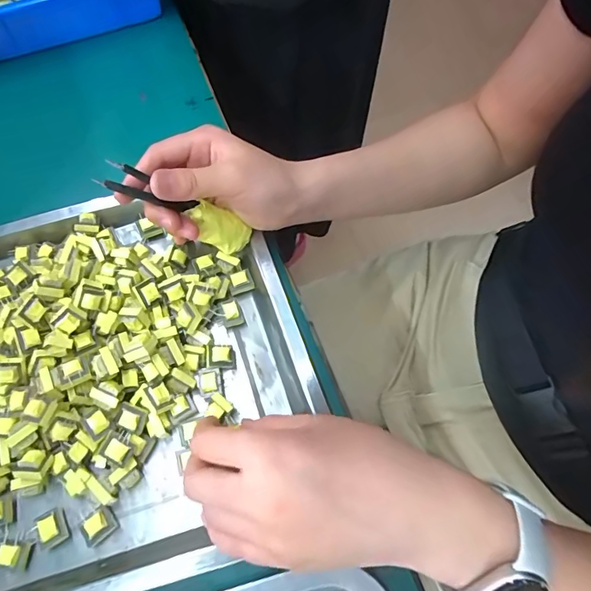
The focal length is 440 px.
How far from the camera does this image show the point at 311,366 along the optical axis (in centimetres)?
32.5

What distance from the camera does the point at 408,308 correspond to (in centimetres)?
48.2

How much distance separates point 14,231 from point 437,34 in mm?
1939

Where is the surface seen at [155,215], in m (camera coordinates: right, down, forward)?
(-0.099, -0.057, 0.292)

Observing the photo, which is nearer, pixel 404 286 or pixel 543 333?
pixel 543 333

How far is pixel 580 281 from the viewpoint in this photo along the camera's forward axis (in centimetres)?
36.4

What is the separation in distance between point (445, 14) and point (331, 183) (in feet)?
6.037

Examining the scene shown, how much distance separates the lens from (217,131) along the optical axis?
30.3 centimetres

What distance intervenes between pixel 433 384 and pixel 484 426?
0.161 ft

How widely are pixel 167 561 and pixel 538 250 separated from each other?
1.144 ft

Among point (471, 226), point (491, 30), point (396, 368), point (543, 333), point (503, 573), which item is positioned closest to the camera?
point (503, 573)

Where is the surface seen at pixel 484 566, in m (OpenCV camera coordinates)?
(0.087, 0.128, 0.243)

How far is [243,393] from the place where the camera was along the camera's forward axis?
0.335 meters

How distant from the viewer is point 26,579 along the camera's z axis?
0.271m

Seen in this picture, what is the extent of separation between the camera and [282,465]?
0.241 m

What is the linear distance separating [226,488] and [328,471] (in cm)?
5.6

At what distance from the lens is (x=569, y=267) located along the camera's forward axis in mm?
368

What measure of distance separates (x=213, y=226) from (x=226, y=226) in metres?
0.011

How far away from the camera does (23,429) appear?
0.277 meters

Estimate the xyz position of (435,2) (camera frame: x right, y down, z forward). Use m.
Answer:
(0.532, -1.148, 1.706)

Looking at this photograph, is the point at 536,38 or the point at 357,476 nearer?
the point at 357,476

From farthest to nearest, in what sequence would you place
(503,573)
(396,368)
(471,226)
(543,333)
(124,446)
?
1. (471,226)
2. (396,368)
3. (543,333)
4. (124,446)
5. (503,573)

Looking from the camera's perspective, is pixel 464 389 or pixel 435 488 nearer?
pixel 435 488
